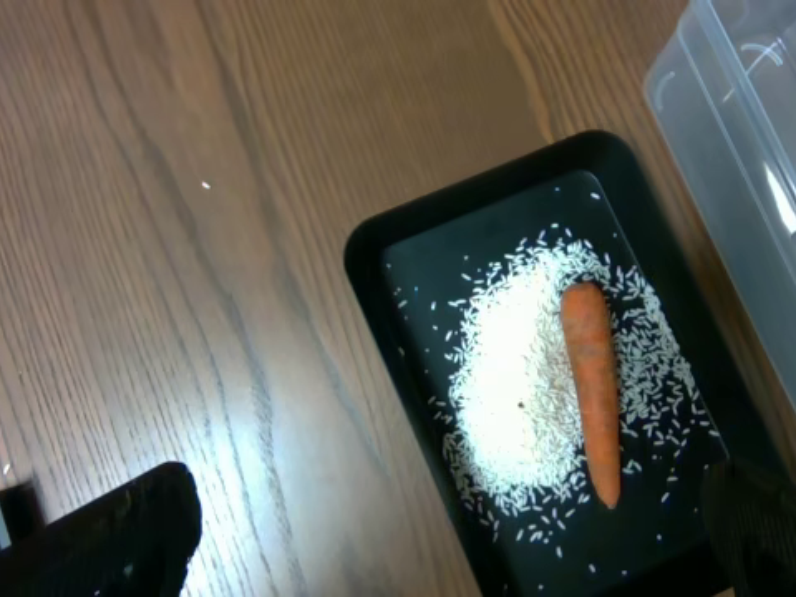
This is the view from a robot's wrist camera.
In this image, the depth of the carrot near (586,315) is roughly 12.8 in.
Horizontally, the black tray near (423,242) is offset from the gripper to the left.
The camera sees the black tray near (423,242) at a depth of 13.9 in.
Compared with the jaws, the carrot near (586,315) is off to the right.
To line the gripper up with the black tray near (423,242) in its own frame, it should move 0.6 in left and 2.0 in down.
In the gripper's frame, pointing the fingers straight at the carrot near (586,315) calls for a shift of 3.3 in right and 3.1 in down.
